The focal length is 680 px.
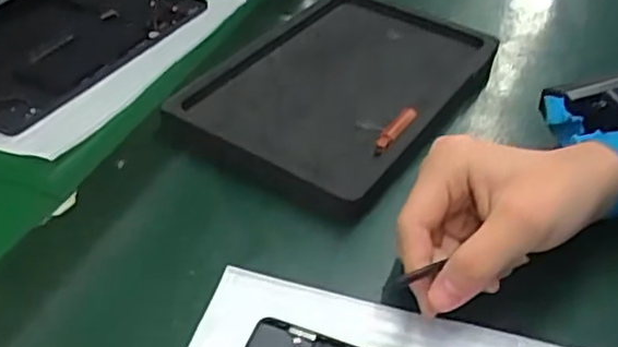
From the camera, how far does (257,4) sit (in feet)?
2.036

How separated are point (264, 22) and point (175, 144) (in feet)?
0.548

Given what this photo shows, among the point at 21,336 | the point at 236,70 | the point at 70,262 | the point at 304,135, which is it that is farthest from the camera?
the point at 236,70

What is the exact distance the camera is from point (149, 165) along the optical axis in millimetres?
448

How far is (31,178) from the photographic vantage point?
441mm

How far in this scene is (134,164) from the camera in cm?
44.7

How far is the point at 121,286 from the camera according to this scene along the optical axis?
1.221 ft

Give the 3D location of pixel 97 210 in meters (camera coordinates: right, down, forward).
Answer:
(-0.129, 0.022, 0.415)

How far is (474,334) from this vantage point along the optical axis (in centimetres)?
35.6

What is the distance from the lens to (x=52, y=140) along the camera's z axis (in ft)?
1.527

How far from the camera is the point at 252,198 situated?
0.428 m

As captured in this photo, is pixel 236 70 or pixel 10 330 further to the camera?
pixel 236 70

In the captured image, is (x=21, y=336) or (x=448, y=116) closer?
(x=21, y=336)

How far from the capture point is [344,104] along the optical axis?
491mm

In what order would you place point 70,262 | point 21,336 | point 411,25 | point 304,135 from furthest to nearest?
point 411,25 > point 304,135 > point 70,262 > point 21,336

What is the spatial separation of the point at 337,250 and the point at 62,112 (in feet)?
0.774

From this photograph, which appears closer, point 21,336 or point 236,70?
point 21,336

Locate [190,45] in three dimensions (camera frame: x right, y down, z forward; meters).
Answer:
(-0.100, -0.108, 0.575)

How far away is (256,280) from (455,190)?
4.79 inches

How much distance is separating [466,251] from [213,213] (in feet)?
0.519

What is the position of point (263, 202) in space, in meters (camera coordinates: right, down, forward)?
(-0.028, 0.018, 0.425)

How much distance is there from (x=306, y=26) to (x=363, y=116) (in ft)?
0.378

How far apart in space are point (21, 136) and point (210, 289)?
19.9 centimetres
